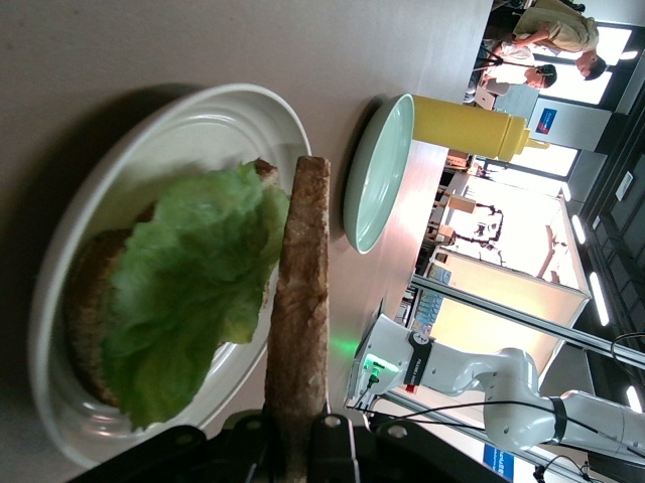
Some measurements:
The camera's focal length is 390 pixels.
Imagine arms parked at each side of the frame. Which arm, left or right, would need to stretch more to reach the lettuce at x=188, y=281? Right
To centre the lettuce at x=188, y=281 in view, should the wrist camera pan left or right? Left
